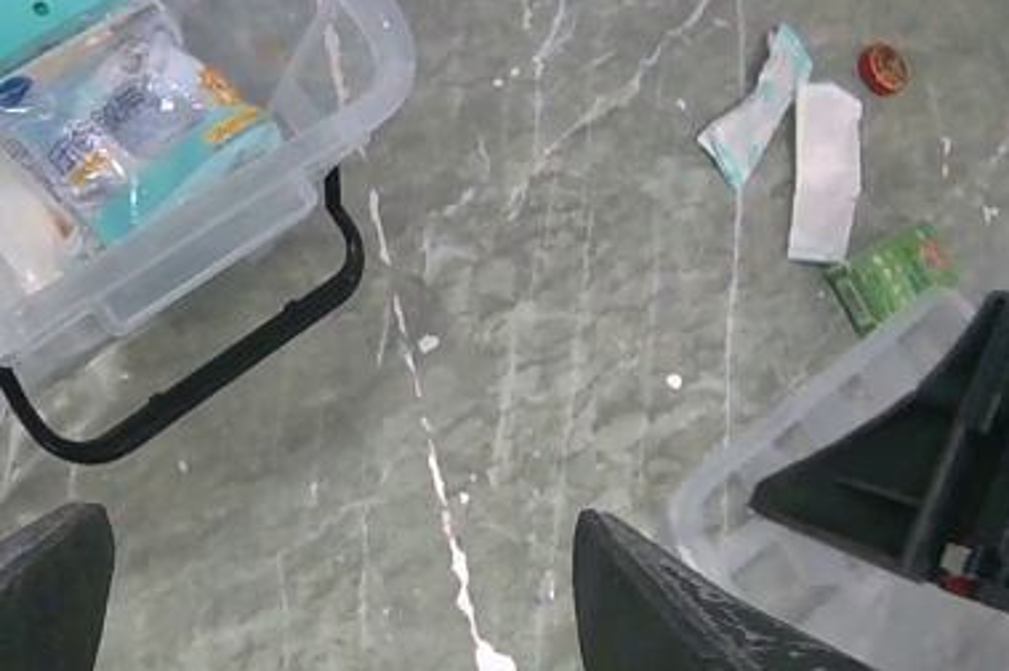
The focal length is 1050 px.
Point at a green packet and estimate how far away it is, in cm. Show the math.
Pixel: (887, 267)
Edge pixels: (873, 247), (906, 305)
Span in the image = √((906 − 873)² + (305 − 247)²) = 67 px
Physical span ≈ 3.2 cm
Depth = focal length × physical span ÷ span in the image = 1050 × 3.2 ÷ 67 = 50.1 cm
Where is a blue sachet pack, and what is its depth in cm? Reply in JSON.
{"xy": [107, 105], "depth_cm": 32.5}
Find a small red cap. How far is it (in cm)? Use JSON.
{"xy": [882, 65], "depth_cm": 51.6}
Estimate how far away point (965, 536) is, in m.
0.34
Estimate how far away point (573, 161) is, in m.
0.44
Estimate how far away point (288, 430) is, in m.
0.37
